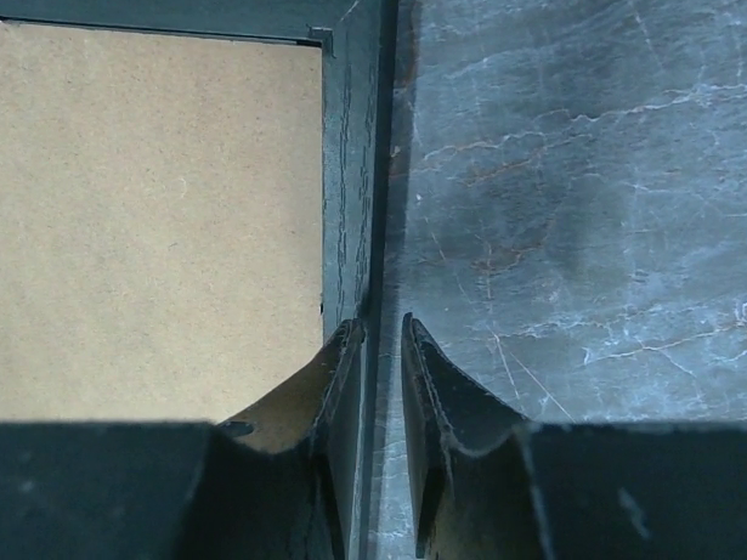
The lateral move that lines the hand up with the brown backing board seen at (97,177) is 3.4 inches to the left.
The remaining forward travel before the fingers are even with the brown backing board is 1.6 inches.
